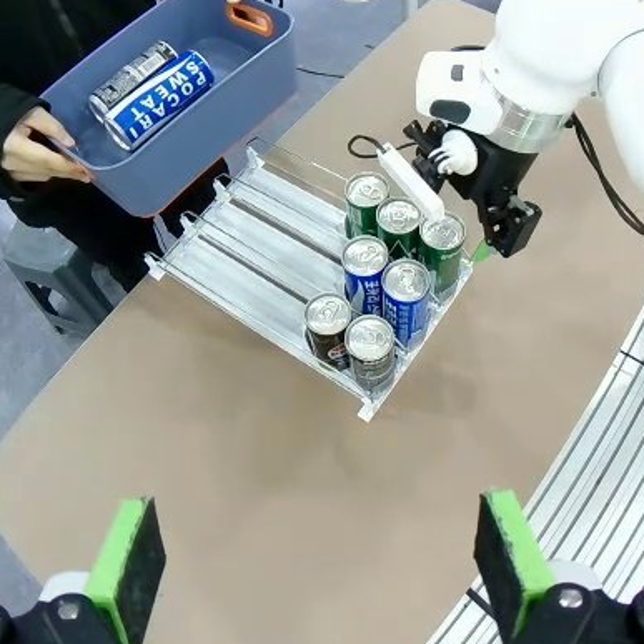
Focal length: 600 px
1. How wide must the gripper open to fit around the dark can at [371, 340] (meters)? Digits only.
0.045
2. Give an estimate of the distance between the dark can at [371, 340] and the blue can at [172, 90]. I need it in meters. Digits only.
0.358
